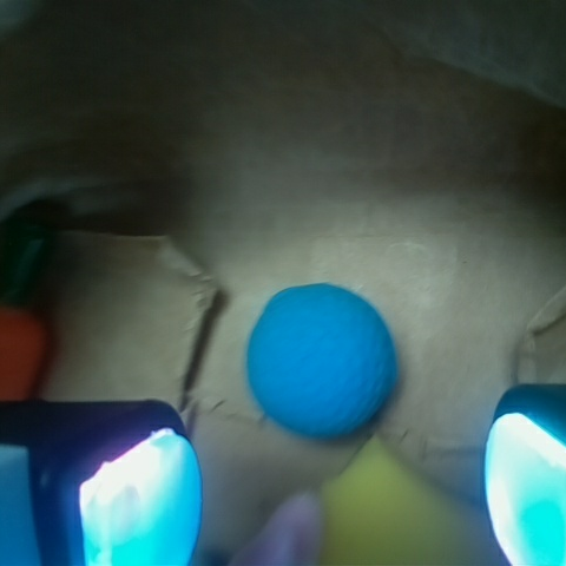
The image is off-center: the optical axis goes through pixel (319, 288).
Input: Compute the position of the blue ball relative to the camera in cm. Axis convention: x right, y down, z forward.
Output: 0.0, 1.7, 9.5
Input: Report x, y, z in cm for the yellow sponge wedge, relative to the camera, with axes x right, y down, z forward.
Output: 1.7, 5.4, 9.1
